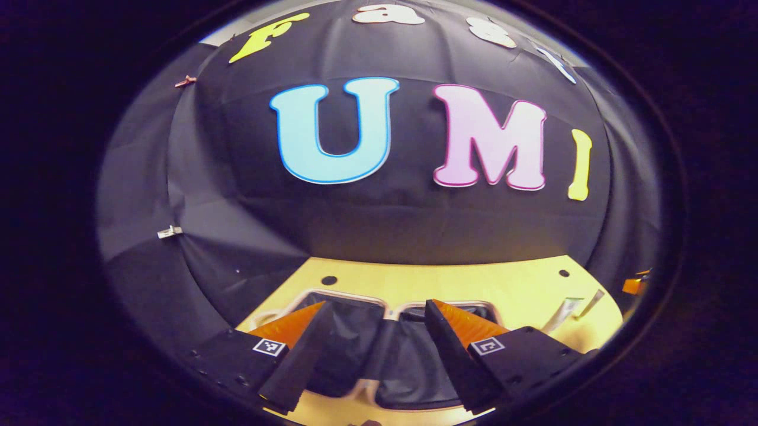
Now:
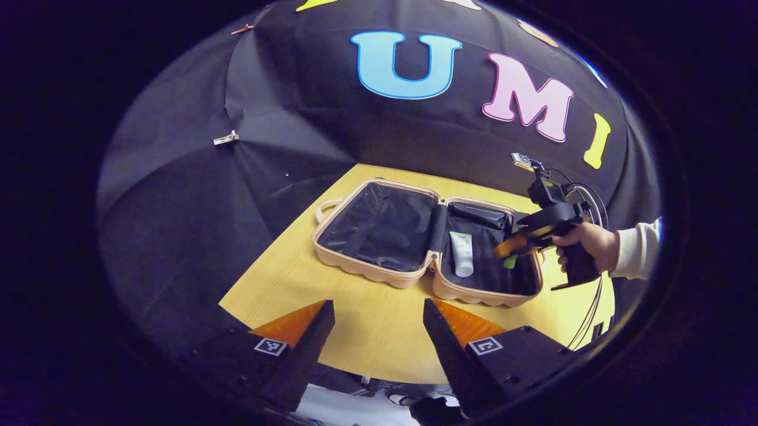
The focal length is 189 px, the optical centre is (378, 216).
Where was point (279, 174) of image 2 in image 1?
[230, 270]
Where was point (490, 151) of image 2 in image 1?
[454, 227]
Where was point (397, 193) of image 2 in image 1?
[339, 305]
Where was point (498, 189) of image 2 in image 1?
[472, 264]
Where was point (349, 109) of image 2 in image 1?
[283, 199]
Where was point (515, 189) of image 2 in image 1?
[493, 258]
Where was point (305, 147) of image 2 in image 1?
[249, 241]
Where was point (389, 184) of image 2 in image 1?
[330, 293]
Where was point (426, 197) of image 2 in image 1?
[374, 307]
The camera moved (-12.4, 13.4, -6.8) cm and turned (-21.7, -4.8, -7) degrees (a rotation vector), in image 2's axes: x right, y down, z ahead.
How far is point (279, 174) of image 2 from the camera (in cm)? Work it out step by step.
Match in image 1: (230, 270)
Lens distortion: too large to triangulate
Estimated depth ≈ 65.0 cm
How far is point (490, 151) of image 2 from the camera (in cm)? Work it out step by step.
Match in image 1: (454, 227)
Lens distortion: too large to triangulate
Estimated depth ≈ 54.7 cm
